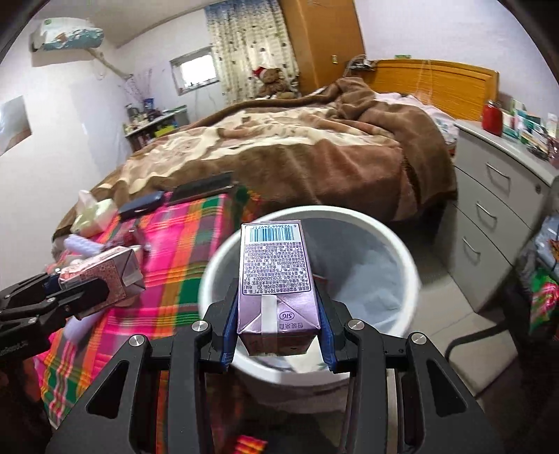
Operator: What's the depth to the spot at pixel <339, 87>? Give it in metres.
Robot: 1.226 metres
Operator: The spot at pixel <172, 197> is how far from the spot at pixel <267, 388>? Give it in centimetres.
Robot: 41.8 centimetres
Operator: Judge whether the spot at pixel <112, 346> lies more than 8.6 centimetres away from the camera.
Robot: Yep
